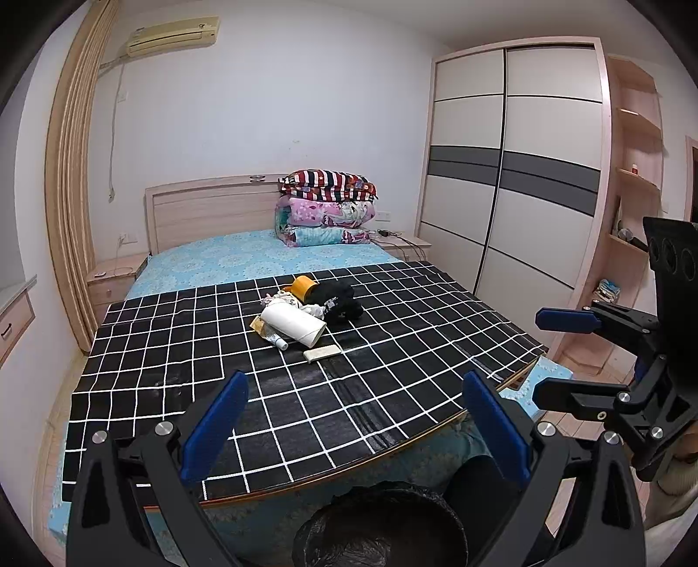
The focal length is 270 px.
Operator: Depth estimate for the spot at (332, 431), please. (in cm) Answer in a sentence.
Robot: I'd estimate 29.6 cm.
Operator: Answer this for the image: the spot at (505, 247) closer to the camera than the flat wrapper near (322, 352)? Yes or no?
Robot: no
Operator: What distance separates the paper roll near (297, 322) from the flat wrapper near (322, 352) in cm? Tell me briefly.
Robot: ~6.3 cm
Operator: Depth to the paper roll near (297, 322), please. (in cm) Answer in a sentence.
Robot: The depth is 42.3 cm.
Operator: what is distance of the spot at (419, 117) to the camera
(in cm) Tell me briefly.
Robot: 210.1 cm, roughly.
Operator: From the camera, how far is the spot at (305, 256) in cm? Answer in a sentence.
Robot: I'd estimate 158.9 cm.
